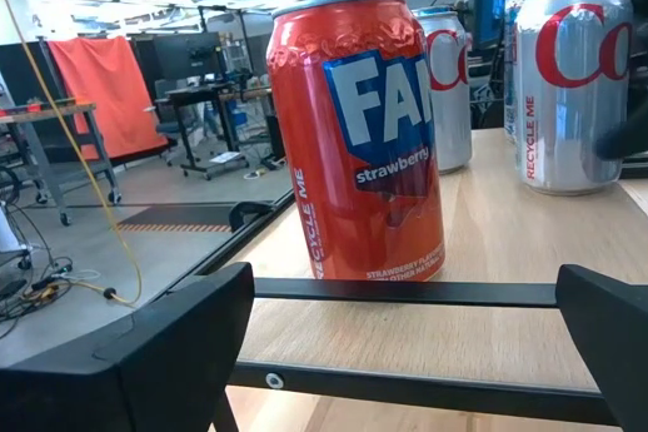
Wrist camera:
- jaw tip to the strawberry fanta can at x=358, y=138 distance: 8.4 cm.
